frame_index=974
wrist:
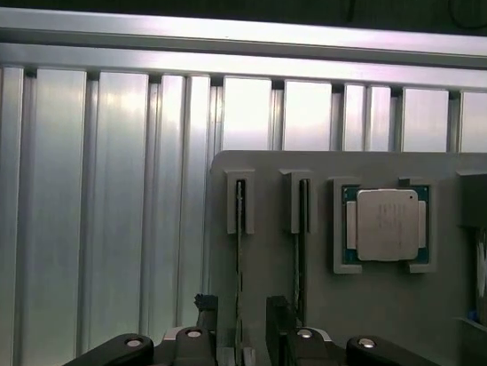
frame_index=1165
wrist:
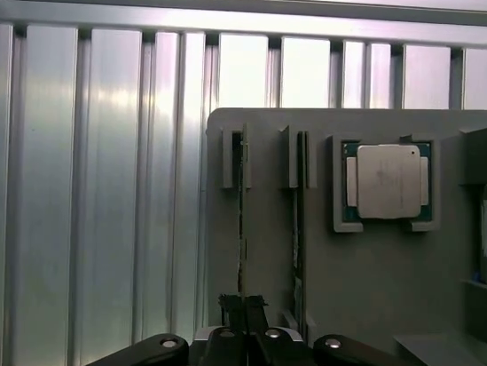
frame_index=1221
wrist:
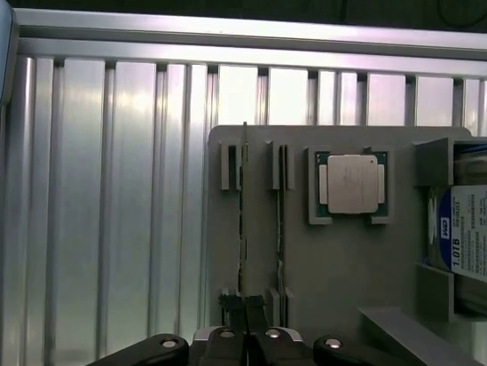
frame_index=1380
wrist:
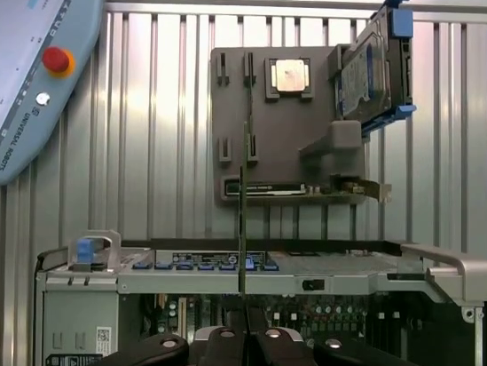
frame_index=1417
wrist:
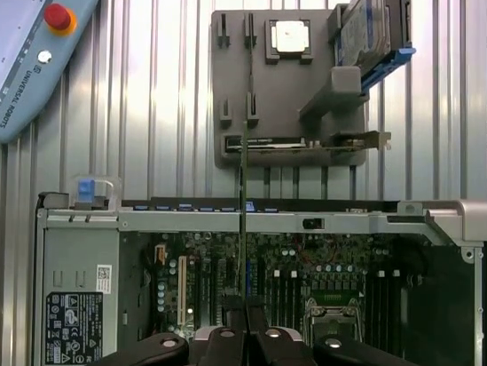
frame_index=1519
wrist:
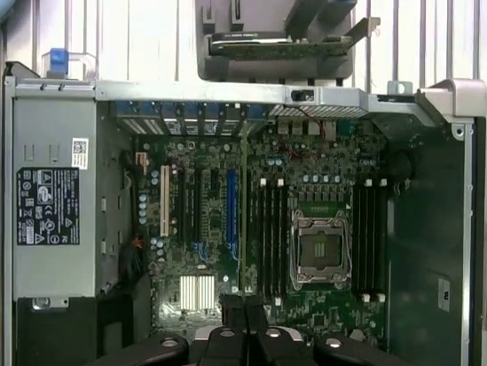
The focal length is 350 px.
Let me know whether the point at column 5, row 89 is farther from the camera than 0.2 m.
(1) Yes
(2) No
(1)
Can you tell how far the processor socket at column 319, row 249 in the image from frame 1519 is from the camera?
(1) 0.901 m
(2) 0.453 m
(2)
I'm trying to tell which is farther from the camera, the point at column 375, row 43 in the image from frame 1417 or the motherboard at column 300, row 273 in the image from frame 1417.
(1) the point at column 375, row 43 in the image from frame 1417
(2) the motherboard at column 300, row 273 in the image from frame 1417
(2)
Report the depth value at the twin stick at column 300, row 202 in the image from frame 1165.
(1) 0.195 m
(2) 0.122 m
(1)
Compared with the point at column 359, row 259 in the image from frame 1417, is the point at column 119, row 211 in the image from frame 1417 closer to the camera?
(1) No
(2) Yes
(2)
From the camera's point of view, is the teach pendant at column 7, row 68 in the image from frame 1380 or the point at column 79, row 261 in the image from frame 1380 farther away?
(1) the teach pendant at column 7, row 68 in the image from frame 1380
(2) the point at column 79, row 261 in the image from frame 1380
(1)
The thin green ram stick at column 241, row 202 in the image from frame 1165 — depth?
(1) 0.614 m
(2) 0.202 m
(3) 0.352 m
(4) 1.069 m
(2)
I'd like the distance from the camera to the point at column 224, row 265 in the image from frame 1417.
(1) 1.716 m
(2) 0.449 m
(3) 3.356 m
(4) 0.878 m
(2)
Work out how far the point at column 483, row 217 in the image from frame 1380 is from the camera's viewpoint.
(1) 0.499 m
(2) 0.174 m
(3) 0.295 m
(1)
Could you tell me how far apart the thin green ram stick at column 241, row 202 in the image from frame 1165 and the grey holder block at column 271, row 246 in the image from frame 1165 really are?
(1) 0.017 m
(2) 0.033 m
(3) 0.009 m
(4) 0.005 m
(2)
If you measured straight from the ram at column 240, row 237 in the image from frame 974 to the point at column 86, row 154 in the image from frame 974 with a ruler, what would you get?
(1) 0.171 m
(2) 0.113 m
(2)
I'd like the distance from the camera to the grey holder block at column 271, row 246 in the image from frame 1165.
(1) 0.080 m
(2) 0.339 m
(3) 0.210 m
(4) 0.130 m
(3)
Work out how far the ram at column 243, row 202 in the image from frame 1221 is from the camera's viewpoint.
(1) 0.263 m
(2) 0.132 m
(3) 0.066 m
(1)
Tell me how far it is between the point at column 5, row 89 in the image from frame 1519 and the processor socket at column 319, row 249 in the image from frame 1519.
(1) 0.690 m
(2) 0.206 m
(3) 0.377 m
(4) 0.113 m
(3)
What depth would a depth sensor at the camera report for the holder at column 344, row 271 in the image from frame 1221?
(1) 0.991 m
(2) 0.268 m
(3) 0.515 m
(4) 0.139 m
(2)
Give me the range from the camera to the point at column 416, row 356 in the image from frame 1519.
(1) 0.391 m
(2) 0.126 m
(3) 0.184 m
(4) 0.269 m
(1)
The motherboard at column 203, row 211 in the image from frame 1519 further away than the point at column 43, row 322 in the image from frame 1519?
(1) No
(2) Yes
(2)
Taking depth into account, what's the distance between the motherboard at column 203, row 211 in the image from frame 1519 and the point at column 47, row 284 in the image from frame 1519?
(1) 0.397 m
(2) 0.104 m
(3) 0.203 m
(3)
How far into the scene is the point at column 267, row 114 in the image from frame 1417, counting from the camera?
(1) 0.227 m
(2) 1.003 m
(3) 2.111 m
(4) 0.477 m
(4)
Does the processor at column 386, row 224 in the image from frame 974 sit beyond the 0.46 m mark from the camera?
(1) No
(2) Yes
(1)
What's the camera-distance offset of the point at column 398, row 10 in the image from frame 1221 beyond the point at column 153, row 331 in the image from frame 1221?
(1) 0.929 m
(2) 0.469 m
(1)
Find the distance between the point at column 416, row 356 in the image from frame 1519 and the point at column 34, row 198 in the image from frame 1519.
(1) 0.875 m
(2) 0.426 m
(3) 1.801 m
(2)
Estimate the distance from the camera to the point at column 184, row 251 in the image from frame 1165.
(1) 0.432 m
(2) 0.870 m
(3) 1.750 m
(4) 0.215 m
(4)
